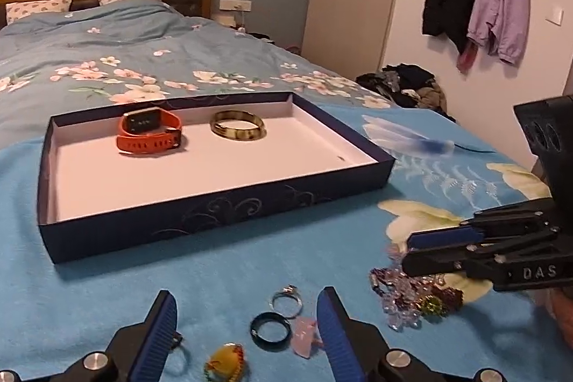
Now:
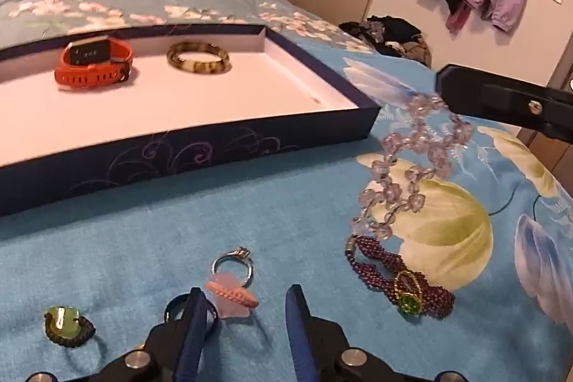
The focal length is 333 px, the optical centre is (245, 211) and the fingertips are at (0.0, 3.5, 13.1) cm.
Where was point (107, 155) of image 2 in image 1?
[180, 209]
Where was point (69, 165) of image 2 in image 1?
[147, 216]
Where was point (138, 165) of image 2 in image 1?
[204, 217]
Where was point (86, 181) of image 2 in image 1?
[163, 230]
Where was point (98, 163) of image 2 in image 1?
[172, 215]
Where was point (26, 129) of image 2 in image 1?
[97, 186]
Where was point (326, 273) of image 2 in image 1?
[360, 297]
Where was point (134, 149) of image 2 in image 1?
[201, 205]
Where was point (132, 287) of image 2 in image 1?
[207, 309]
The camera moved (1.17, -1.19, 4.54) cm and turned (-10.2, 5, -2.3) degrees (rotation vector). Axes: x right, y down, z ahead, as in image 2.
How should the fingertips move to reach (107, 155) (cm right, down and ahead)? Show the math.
Match in image 1: (180, 209)
Lens distortion: too large to triangulate
Estimated depth ≈ 15.4 cm
Right of the camera ≈ -6.9 cm
Down from the camera ≈ -2.8 cm
From the fingertips = (right, down, depth) - fingertips = (-6.9, -2.8, 15.4) - (0.0, 3.5, 13.1) = (-6.9, -6.3, 2.3) cm
Between the fingers? no
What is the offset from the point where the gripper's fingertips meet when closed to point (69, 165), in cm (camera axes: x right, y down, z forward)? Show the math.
Match in image 1: (147, 216)
Lens distortion: too large to triangulate
Estimated depth ≈ 14.6 cm
Right of the camera ≈ -8.7 cm
Down from the camera ≈ -2.3 cm
From the fingertips = (right, down, depth) - fingertips = (-8.7, -2.3, 14.6) - (0.0, 3.5, 13.1) = (-8.7, -5.8, 1.5) cm
Between the fingers? no
